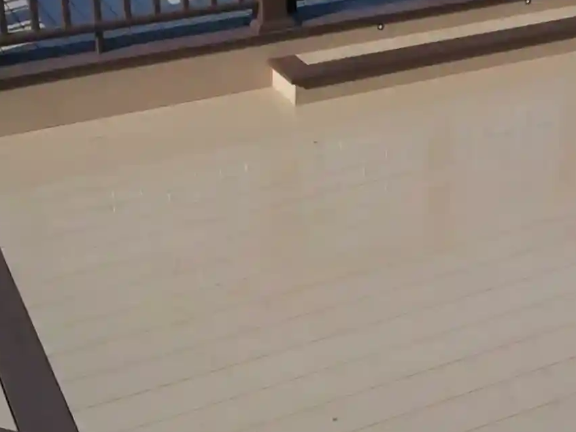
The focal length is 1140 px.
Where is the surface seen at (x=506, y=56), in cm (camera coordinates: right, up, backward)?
(90, 66, -460)

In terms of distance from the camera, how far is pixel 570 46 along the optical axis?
4717mm

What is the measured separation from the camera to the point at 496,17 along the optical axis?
478cm

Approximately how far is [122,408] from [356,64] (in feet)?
6.47

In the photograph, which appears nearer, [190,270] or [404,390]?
[404,390]

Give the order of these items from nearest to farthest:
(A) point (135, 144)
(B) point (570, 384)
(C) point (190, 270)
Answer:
(B) point (570, 384) → (C) point (190, 270) → (A) point (135, 144)

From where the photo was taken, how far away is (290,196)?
3.70 m

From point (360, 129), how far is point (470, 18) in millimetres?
954

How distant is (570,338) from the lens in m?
2.96

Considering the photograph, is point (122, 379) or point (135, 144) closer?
point (122, 379)

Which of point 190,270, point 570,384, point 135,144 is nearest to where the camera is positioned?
point 570,384

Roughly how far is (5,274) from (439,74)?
6.49ft

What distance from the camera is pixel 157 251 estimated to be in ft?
11.3

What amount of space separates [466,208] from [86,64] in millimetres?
1482

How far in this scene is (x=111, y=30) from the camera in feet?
13.6

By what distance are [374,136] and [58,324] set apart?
1.44m

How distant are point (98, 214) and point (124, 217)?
8 cm

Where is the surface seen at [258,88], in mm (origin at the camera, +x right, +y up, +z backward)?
(-113, 499, -4433)

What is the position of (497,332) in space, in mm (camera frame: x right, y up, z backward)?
(555, -308, -3004)

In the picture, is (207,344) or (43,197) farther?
(43,197)

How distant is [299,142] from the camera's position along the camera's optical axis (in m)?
4.04

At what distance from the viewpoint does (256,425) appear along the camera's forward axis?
2.72 m

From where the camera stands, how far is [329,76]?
428 cm
